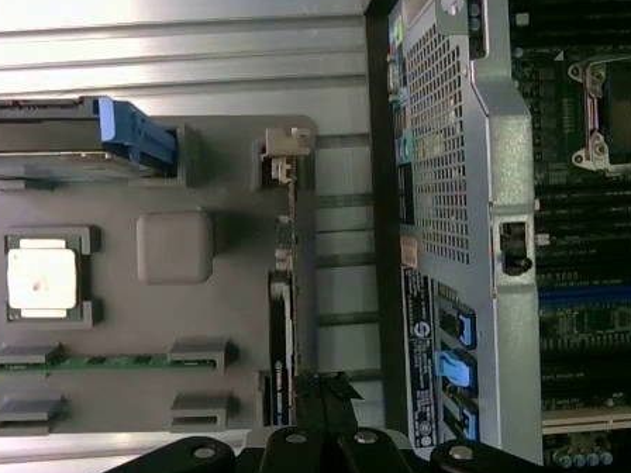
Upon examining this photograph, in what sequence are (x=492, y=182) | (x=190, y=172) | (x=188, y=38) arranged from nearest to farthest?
1. (x=492, y=182)
2. (x=190, y=172)
3. (x=188, y=38)

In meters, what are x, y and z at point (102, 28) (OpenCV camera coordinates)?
(-0.141, -0.137, 0.356)

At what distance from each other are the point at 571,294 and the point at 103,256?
0.301 metres

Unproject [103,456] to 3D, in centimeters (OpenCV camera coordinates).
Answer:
(-14.4, 14.9, 37.1)

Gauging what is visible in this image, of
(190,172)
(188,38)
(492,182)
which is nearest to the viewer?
(492,182)

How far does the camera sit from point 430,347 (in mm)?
364

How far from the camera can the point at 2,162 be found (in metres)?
0.221

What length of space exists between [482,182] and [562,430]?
0.746 ft

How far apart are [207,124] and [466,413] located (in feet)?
0.764

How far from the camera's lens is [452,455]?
0.338 feet

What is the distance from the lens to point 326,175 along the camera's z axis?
0.371 m

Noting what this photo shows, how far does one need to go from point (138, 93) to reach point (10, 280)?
0.144 m

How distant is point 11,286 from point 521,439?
30.0 centimetres

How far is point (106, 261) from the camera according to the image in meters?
0.358

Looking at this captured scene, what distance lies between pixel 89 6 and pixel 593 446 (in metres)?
0.441

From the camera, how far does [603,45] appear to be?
0.356 meters

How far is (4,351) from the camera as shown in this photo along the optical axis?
342mm

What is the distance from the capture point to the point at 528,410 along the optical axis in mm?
211

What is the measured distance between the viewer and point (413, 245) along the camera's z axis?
0.329m

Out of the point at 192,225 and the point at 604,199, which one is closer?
the point at 192,225

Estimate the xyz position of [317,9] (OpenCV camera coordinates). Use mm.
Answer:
(1, -151, 363)

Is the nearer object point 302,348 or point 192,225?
point 192,225
